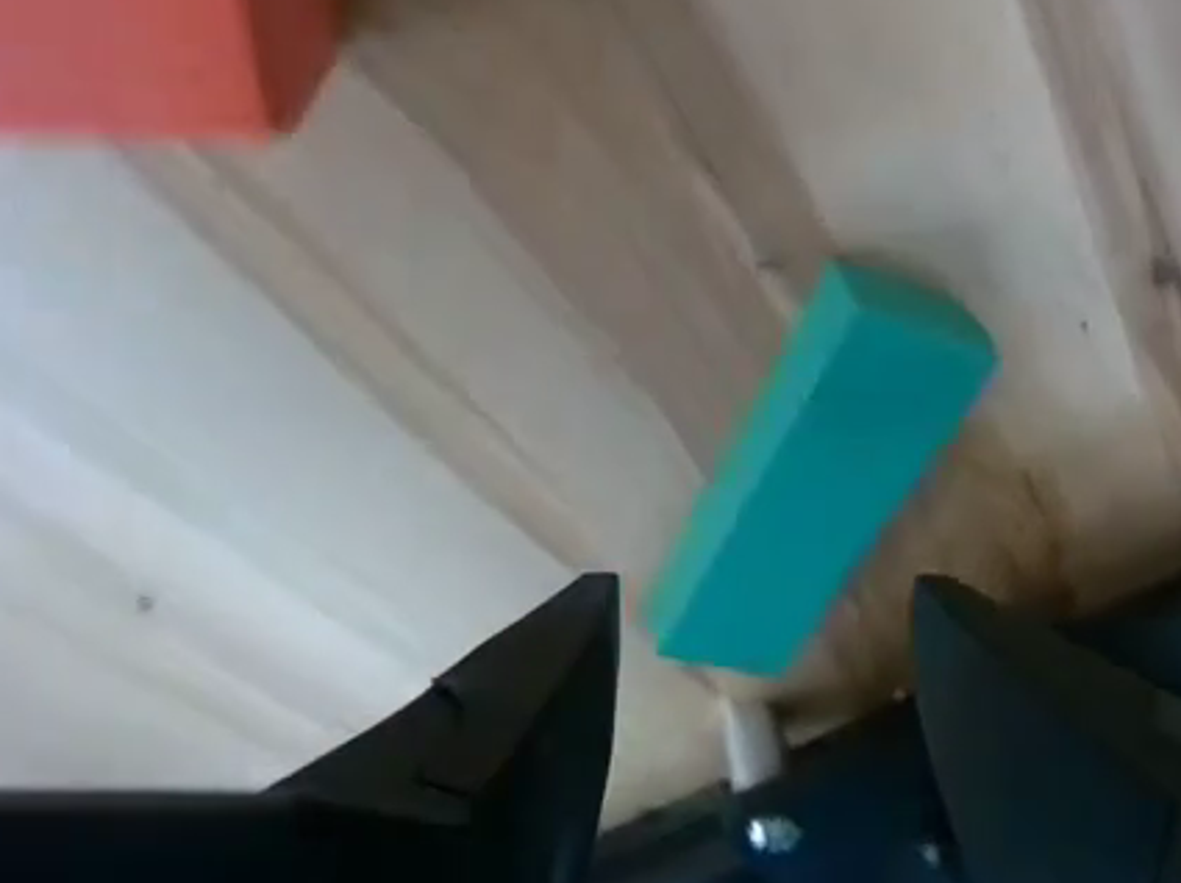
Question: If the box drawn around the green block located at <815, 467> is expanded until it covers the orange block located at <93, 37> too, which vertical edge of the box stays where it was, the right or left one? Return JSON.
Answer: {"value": "right"}

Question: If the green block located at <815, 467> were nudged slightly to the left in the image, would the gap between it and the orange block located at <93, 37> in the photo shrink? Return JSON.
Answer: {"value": "yes"}

